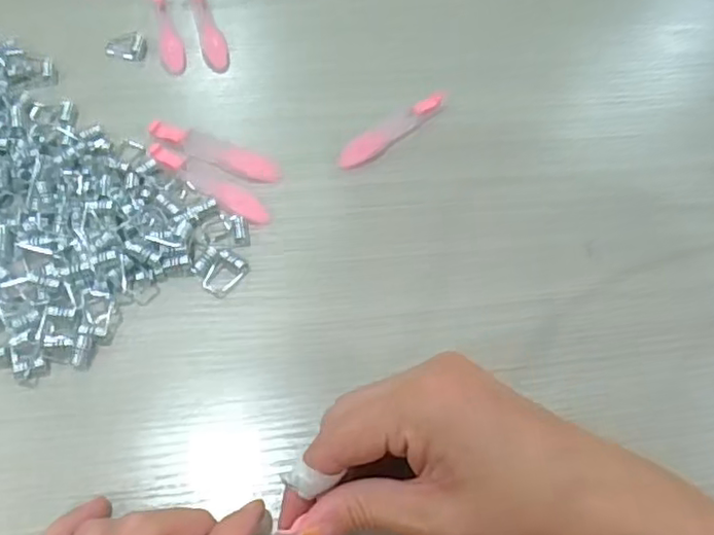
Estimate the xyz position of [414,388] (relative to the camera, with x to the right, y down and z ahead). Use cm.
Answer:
(2.0, 4.2, 22.4)

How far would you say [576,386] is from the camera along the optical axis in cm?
30.3

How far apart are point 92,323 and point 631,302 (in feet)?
0.866

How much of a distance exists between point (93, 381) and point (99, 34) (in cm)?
22.7

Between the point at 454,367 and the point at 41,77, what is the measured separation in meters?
0.302

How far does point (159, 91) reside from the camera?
385 millimetres

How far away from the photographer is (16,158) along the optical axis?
33.4cm

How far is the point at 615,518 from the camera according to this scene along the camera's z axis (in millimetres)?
209

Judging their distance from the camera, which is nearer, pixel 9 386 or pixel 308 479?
pixel 308 479

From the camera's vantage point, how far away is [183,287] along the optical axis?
31.8 centimetres

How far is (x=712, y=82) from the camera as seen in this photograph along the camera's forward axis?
778 millimetres

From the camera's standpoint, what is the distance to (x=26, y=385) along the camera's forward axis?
28.9 cm

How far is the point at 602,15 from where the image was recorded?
83.7 cm

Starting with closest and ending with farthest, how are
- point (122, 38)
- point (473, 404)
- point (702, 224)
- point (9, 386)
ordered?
point (473, 404)
point (9, 386)
point (702, 224)
point (122, 38)

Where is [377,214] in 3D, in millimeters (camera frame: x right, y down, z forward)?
(11, -28, 345)

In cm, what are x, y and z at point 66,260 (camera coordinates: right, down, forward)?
(-14.1, -0.3, 31.2)

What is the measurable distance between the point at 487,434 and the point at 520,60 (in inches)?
31.03

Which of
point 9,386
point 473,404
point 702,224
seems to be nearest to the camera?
point 473,404

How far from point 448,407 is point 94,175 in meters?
0.230

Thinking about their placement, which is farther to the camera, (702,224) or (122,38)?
(122,38)

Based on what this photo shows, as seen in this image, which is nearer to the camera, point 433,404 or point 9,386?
point 433,404

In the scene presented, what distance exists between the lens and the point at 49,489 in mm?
268

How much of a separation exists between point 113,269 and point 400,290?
0.463ft
